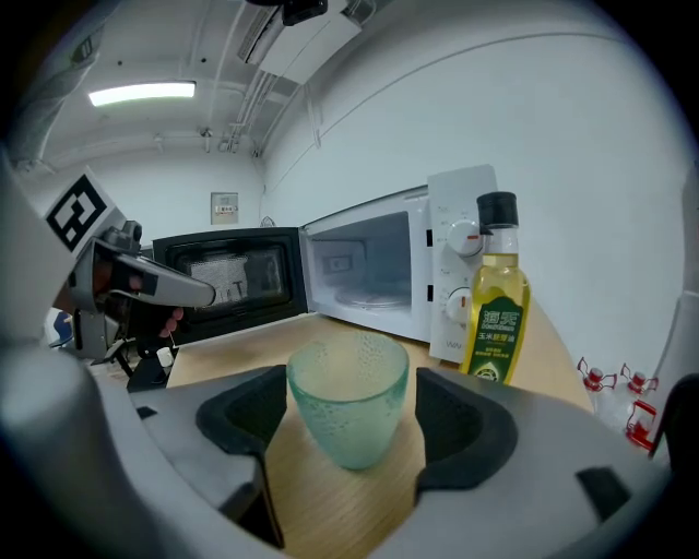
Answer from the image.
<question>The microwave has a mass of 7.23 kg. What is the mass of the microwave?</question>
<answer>7.23 kg</answer>
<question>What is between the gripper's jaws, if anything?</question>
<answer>A pale green glass cup</answer>
<question>What's the camera depth reading for the yellow oil bottle at (x=494, y=301)? No need to be exact.</question>
<answer>approximately 10 cm</answer>
<question>What's the distance to the white microwave at (x=382, y=272) from the camera position? No need to be exact.</question>
<answer>approximately 57 cm</answer>
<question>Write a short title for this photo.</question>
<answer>Robot Gripper at a Kitchen Task</answer>
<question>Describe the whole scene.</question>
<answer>A wide-angle view from a gripper looks over a light wooden table with a pale green cup, a bottle of yellow oil and a white microwave with its door open. Another gripper-like device with a black and white marker is on the left. The room has white walls and a lit ceiling lamp.</answer>
<question>how far is the surface at (x=358, y=404) from the surface at (x=306, y=366) in real life
No need to be exact.</question>
<answer>approximately 5 cm</answer>
<question>Estimate, in the real 3D scene, the distance from the yellow oil bottle at (x=494, y=301) to the white microwave at (x=382, y=272). No need to be exact.</question>
<answer>approximately 48 cm</answer>
